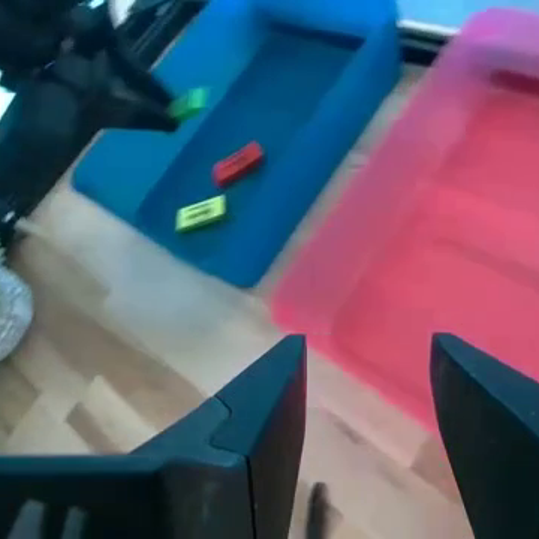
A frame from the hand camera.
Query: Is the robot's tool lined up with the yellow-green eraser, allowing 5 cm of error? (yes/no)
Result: no
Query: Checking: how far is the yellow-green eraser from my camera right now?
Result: approx. 42.2 cm
